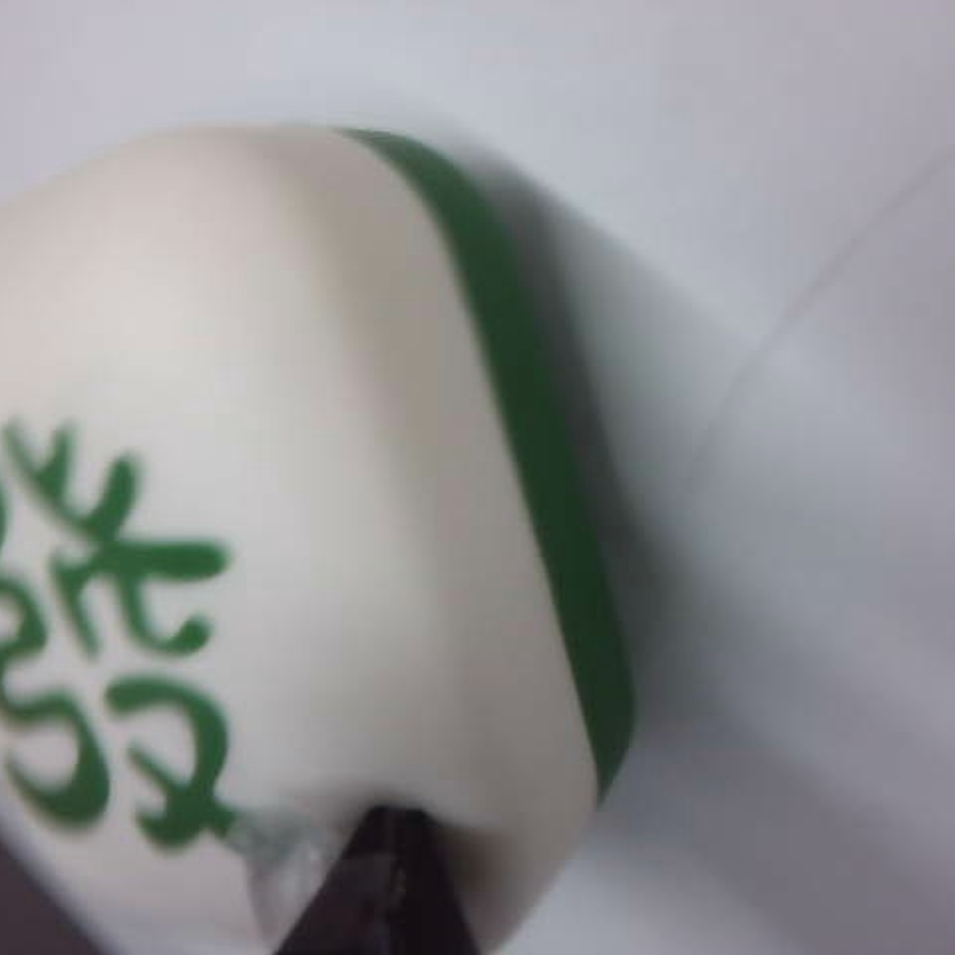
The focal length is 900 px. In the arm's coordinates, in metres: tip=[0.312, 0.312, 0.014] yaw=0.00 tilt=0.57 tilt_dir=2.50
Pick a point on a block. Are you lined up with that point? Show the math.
Block: at (251, 480)
Spot straight below the gripper: (595, 636)
Error right in the picture ≈ -0.016 m
Error up in the picture ≈ 0.036 m
Picture right, in the arm's axes = (cos(yaw), sin(yaw)) = (cos(0.00), sin(0.00)) = (1.000, 0.000)
Picture up, in the arm's axes = (-sin(yaw), cos(yaw)) = (0.000, 1.000)
Move = error right * picture right + error up * picture up = -0.016 * (1.000, 0.000) + 0.036 * (0.000, 1.000) = (-0.016, 0.036) m
New position = tip + move = (0.312, 0.312) + (-0.016, 0.036) = (0.296, 0.348) m
Distance to move = sqrt((-0.016)^2 + 0.036^2) = 0.039 m
Lined up (within 0.02 m)? 0.039 >= 0.02, so no
